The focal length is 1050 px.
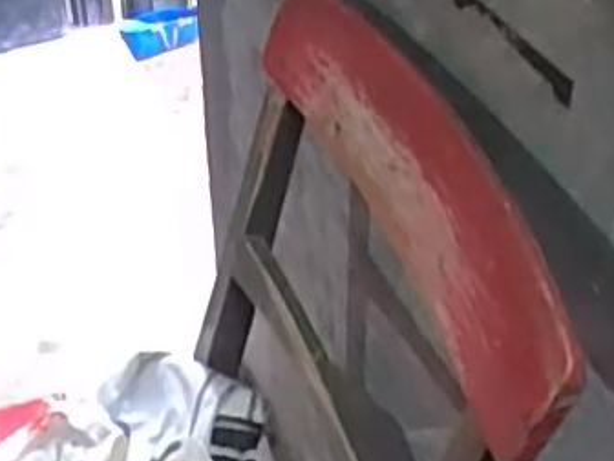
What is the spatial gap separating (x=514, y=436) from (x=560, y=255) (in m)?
0.15

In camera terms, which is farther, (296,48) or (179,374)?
(179,374)

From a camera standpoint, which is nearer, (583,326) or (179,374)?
(583,326)

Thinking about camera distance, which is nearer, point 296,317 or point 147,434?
point 296,317

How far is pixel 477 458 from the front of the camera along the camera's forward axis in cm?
68.1

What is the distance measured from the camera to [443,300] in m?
0.72

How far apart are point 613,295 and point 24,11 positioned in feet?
5.04

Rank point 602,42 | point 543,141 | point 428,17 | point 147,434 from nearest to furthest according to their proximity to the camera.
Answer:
point 602,42
point 543,141
point 428,17
point 147,434

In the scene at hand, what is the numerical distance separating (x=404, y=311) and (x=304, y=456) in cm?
48.6

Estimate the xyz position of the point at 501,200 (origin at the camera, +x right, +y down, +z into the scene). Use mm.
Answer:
(118, -20, 660)

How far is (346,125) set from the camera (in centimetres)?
81.4

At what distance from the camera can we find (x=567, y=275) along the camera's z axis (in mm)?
741

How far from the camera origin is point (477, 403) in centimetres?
66.9

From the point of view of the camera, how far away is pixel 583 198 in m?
0.68

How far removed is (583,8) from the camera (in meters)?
0.59

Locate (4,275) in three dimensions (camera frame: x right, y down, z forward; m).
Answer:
(-0.512, 0.078, 1.751)

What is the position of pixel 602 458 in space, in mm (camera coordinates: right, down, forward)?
(204, 157, 788)

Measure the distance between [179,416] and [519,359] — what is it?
495mm

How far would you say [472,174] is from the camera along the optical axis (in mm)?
677

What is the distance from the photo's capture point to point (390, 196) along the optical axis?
0.77m

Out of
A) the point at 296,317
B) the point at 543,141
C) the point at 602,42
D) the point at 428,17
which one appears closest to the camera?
the point at 602,42

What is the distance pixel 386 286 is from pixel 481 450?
0.34 metres

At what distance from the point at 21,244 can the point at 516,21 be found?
1297 millimetres
